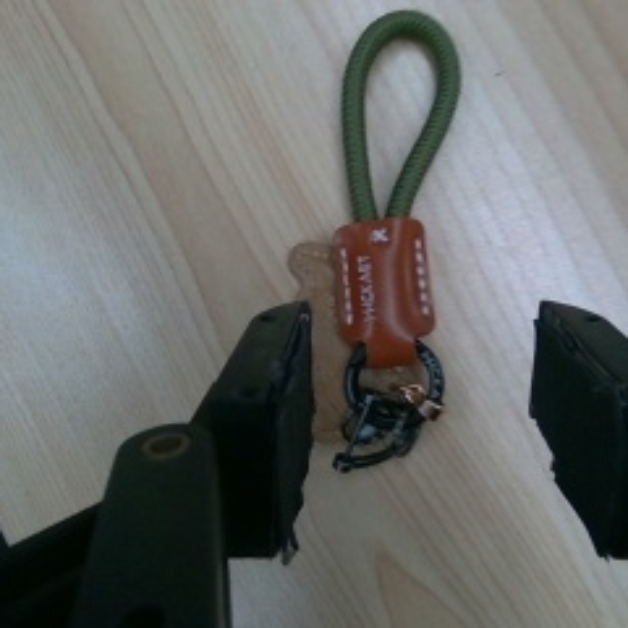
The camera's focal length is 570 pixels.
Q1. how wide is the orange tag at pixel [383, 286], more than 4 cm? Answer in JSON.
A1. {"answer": false}

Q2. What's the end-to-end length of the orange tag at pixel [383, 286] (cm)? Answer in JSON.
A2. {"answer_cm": 4.0}

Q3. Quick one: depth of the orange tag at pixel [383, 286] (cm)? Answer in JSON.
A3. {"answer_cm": 15.3}

